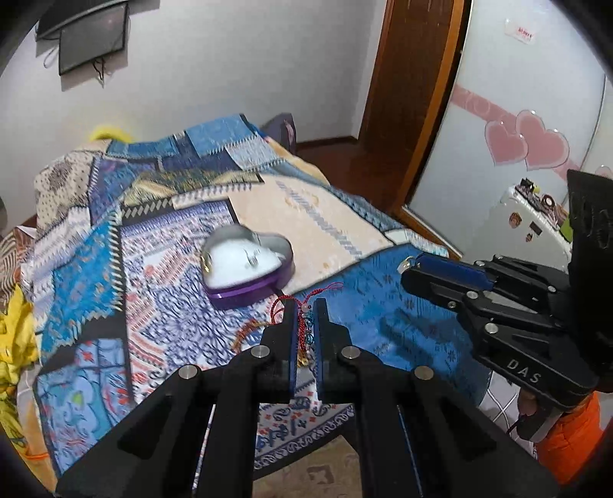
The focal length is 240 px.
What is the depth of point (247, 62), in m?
1.084
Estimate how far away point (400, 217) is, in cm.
130.5
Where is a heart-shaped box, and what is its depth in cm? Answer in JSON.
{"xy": [239, 294], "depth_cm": 20.6}
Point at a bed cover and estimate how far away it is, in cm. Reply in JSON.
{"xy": [124, 312], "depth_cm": 18.1}
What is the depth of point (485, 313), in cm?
9.0
